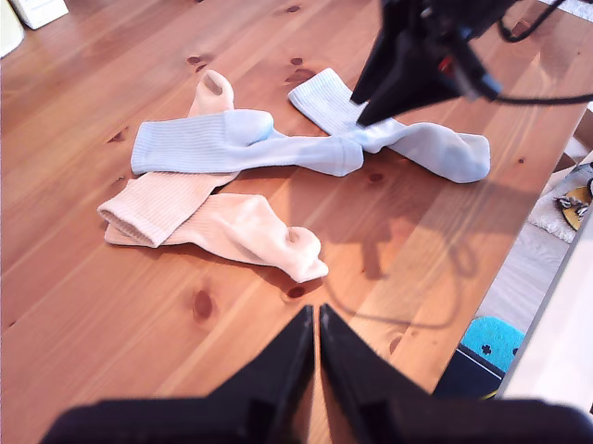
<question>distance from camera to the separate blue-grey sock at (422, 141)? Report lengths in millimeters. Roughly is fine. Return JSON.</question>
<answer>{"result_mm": 430}</answer>
